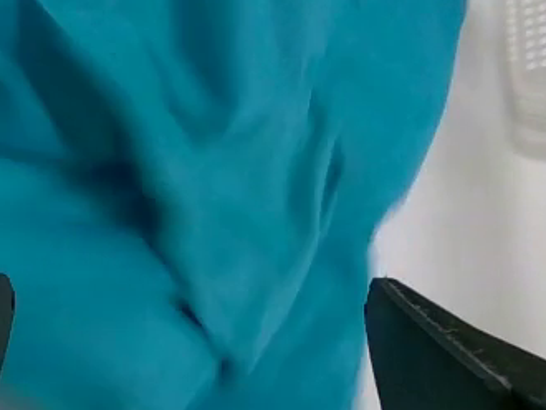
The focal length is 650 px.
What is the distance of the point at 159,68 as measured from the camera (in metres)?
0.271

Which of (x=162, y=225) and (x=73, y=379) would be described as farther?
(x=162, y=225)

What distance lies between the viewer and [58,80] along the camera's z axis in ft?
0.755

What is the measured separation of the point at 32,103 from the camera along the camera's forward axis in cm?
22.6

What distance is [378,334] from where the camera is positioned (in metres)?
0.142

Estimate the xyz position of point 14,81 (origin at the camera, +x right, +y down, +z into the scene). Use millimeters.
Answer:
(-91, -43, 221)

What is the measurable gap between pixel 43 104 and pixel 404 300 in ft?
0.523

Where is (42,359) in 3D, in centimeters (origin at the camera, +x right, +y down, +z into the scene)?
(-8.2, 5.5, 22.4)

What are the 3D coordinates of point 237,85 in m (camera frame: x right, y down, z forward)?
(-0.016, -0.053, 0.288)

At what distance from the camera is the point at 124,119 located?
24.2cm

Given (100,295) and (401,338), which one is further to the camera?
(100,295)

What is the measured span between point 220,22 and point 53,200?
11.0cm

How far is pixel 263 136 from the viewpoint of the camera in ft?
1.014

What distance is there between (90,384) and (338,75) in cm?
22.6

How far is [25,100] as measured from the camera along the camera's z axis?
22.4 cm

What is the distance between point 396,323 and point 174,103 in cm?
17.6

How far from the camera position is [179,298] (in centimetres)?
27.2

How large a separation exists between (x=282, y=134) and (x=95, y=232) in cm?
11.2

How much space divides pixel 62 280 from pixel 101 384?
1.66 inches

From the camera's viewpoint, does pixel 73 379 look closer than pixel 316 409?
Yes

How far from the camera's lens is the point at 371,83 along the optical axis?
1.329 feet

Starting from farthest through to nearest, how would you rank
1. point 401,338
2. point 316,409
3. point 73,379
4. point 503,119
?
point 503,119 > point 316,409 > point 73,379 > point 401,338

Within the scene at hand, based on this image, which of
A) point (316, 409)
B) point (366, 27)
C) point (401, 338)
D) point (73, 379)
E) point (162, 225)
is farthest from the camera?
point (366, 27)
